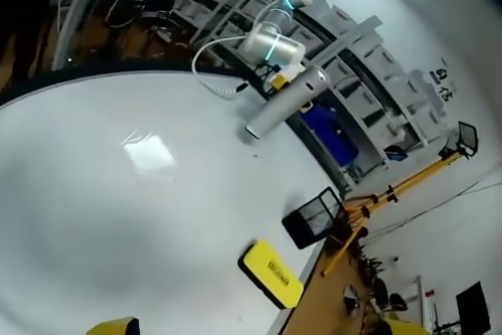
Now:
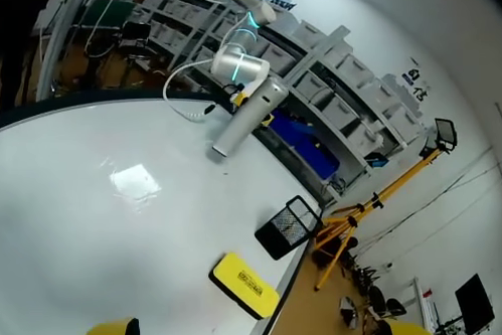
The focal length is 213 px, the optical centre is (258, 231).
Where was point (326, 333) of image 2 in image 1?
[328, 320]
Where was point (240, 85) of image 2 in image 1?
[276, 66]
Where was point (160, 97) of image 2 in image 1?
[189, 70]
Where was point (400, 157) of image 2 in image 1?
[420, 154]
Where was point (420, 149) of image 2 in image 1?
[439, 149]
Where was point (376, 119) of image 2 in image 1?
[400, 113]
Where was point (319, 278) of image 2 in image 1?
[327, 264]
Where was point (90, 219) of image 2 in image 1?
[112, 198]
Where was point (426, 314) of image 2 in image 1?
[425, 313]
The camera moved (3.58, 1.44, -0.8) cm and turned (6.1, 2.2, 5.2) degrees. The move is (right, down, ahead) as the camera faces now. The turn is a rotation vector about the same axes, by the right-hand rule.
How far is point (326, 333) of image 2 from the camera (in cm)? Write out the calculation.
In image 1: (328, 320)
Lens distortion: too large to triangulate
Depth ≈ 158.0 cm
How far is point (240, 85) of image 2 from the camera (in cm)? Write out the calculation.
In image 1: (276, 66)
Lens distortion: too large to triangulate
Depth ≈ 44.5 cm
